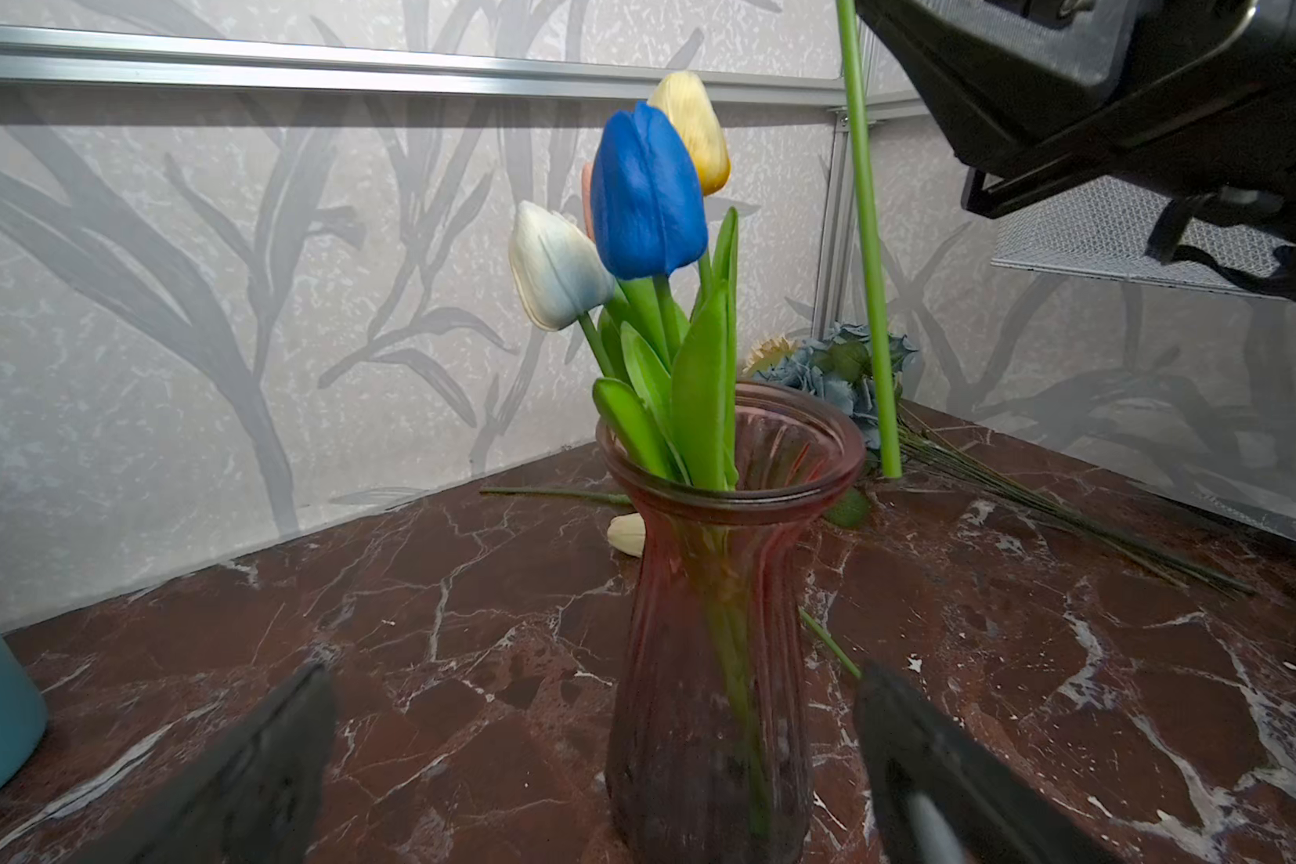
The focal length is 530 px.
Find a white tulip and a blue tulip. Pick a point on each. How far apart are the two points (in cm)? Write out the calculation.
White tulip: pixel (561, 278), depth ≈ 18.5 cm
Blue tulip: pixel (645, 183), depth ≈ 13.0 cm
Gap across the image ≈ 2.6 cm
Depth gap = 18.5 - 13.0 = 5.5 cm
Straight-line distance = √(gap across the image² + depth gap²) = √(2.6² + 5.5²) = 6.1 cm
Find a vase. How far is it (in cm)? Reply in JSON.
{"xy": [708, 748], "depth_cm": 21.9}
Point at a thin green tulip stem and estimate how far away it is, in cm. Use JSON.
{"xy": [598, 352], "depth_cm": 20.3}
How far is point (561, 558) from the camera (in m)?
0.475
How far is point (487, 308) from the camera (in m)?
0.601
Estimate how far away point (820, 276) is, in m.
0.875
